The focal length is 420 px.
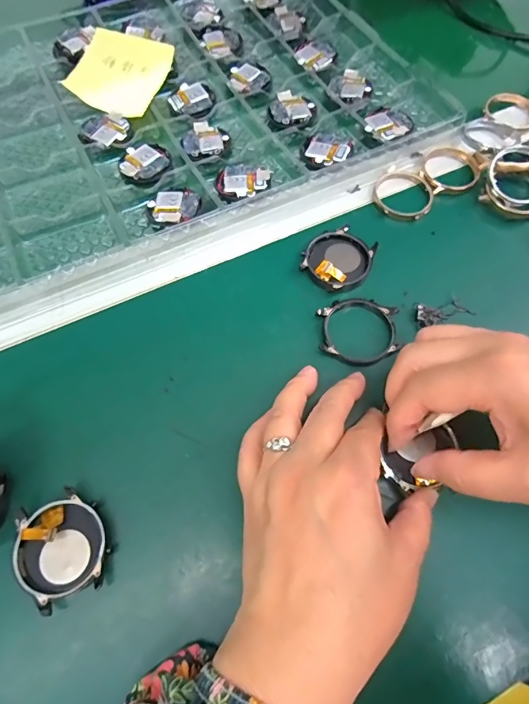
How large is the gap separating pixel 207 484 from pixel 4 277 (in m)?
0.201

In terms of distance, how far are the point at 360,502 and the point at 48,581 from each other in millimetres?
163

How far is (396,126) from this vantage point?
34.4 cm

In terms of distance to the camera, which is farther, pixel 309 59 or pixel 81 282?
pixel 309 59

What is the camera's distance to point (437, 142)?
35.5cm

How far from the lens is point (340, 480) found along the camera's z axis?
0.569 feet

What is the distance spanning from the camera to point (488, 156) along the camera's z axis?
0.329 meters

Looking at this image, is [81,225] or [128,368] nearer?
[128,368]

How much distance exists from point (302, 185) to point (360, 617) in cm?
28.5

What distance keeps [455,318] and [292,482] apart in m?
0.174

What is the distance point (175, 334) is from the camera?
0.888 feet

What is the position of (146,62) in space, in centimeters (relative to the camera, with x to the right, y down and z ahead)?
(-10.4, -25.4, 36.7)

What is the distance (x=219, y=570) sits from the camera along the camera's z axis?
21.5 centimetres

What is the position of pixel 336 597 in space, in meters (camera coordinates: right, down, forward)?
(0.027, 0.093, 0.158)

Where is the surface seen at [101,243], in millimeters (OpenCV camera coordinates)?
(-118, -79, 303)

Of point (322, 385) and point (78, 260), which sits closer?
point (322, 385)

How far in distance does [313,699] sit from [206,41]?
507mm

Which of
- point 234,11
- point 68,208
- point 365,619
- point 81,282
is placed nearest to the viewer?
point 365,619

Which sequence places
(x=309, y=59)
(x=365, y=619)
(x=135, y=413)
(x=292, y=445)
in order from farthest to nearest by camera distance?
(x=309, y=59) → (x=135, y=413) → (x=292, y=445) → (x=365, y=619)

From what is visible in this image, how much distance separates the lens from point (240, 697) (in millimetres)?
153

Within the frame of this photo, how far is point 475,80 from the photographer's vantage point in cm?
59.8

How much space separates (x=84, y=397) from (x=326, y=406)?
14.6 centimetres

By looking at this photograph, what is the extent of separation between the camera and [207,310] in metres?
0.276
